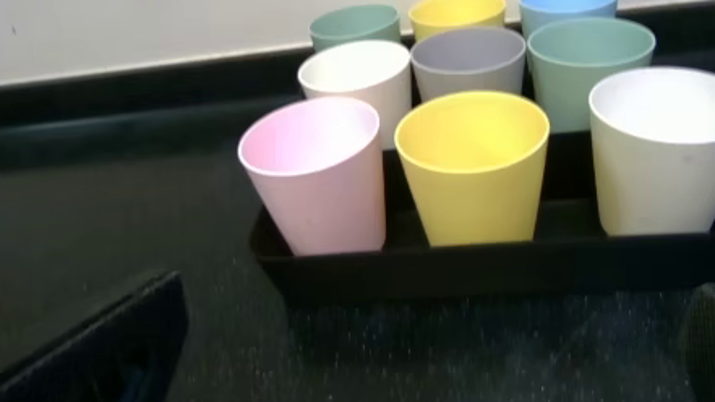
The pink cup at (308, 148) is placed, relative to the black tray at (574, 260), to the left in this shot.
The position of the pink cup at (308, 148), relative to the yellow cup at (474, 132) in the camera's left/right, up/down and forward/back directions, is 4 inches to the left, 0 inches down and 0 inches forward.
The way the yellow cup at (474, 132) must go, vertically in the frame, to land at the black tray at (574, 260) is down.
